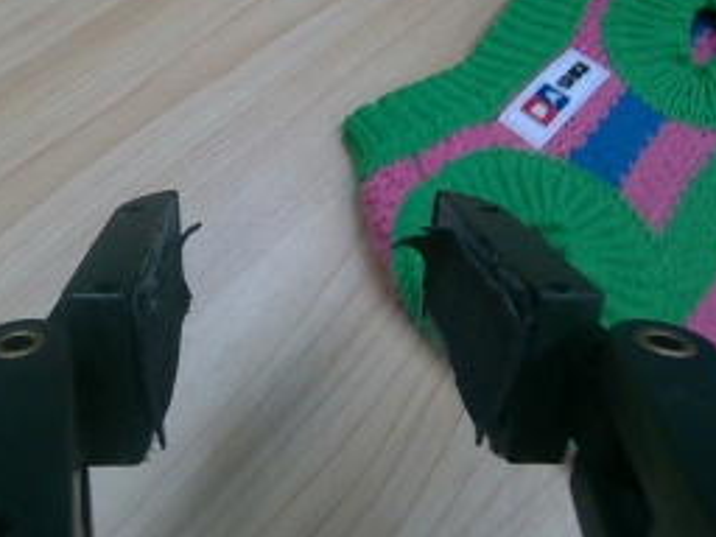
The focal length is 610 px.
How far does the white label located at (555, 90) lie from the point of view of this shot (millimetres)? Estimated at 180 mm.
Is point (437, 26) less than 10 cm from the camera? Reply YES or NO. NO
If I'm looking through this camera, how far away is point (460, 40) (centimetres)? Estimated at 19.9 cm.
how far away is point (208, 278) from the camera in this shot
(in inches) That's 5.8 in.
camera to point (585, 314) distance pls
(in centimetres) It's roughly 7.6 cm from the lens.
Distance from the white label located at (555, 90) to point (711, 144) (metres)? I'd say 0.044 m.
